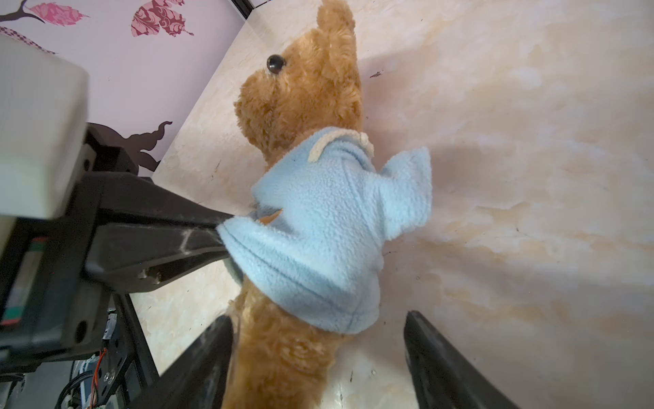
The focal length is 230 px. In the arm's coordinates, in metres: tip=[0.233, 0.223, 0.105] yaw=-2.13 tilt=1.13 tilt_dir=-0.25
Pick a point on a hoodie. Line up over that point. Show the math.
Hoodie: at (318, 219)
Going straight down, the gripper lands at: (387, 335)
Gap right in the image ≈ 0.006 m, after correcting for the viewing angle (in raw pixels, the point is left of the landing spot)
Gap up in the image ≈ 0.041 m
Image right, in the arm's axes = (cos(yaw), sin(yaw)) = (cos(-2.13), sin(-2.13)) = (-0.531, -0.848)
Image up, in the arm's axes = (-sin(yaw), cos(yaw)) = (0.848, -0.531)
Move = gap right × image right + gap up × image up = 0.006 × (-0.531, -0.848) + 0.041 × (0.848, -0.531) = (0.032, -0.027) m
Goal = tip + move = (0.233, 0.223) + (0.032, -0.027) = (0.265, 0.196) m
Distance to move = √(0.032² + (-0.027)²) = 0.042 m
Already lined up (within 0.02 m)? 0.042 ≥ 0.02, so no
